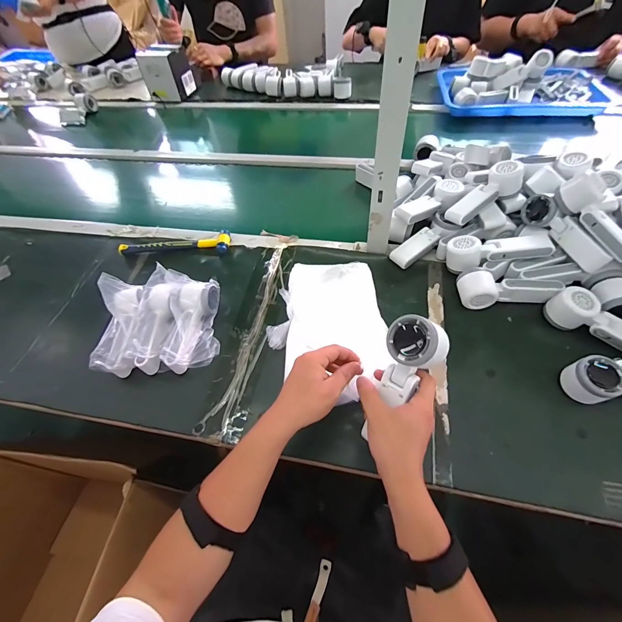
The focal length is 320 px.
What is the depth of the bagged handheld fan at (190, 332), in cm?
57.1
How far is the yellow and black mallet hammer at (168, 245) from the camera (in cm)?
71.3
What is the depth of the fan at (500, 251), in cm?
59.1
